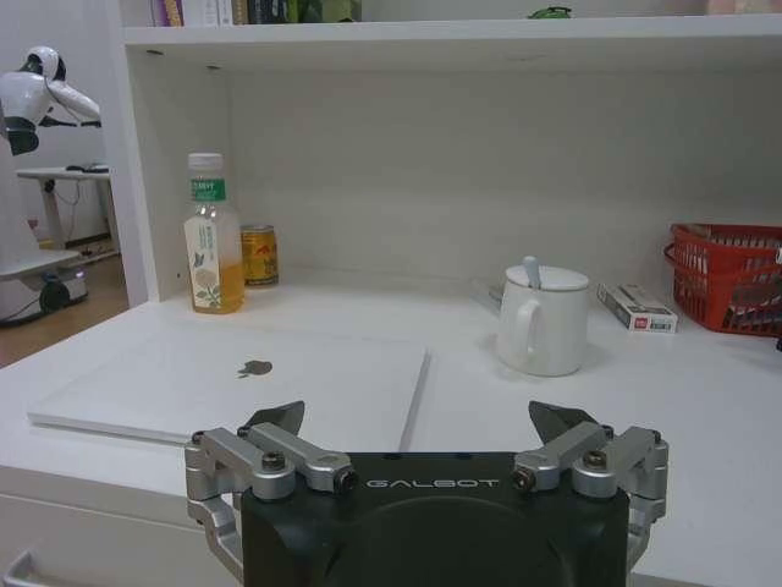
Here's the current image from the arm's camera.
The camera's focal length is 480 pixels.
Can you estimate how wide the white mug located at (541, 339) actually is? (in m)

~0.084 meters

